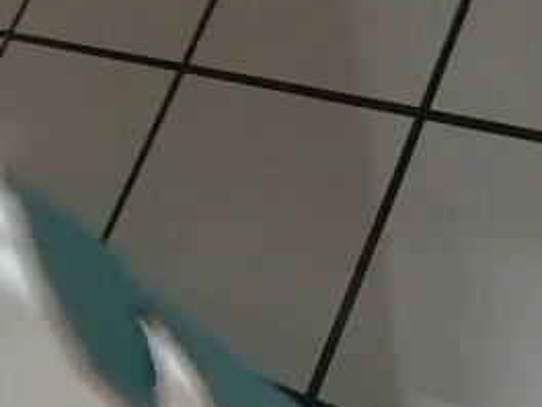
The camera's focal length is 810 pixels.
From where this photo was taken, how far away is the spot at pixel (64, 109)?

about 13.2 inches

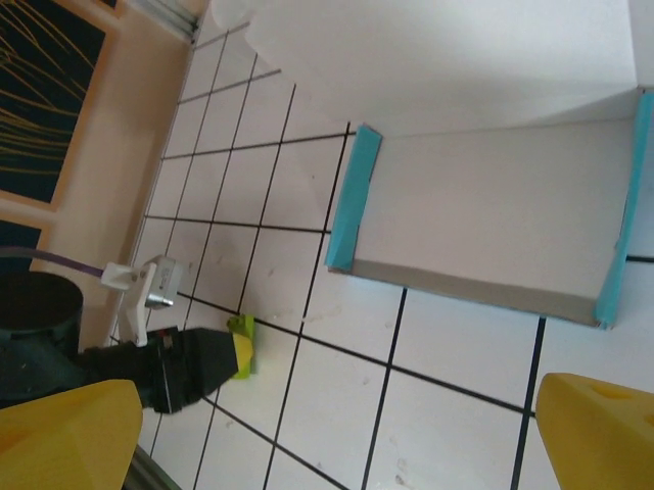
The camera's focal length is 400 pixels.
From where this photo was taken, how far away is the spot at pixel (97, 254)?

about 27.9 inches

